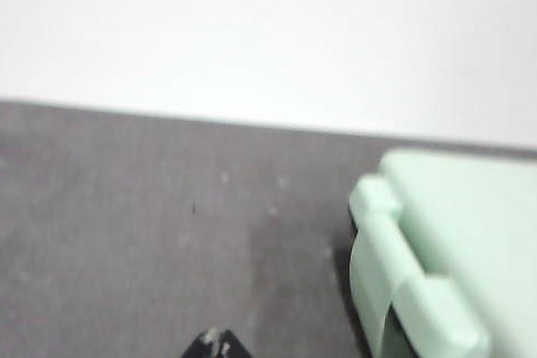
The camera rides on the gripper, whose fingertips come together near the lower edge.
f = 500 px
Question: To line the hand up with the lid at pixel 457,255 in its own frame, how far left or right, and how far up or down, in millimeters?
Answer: right 126 millimeters, down 36 millimeters

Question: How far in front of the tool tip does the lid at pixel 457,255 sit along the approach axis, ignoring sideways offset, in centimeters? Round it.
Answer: about 14 centimeters

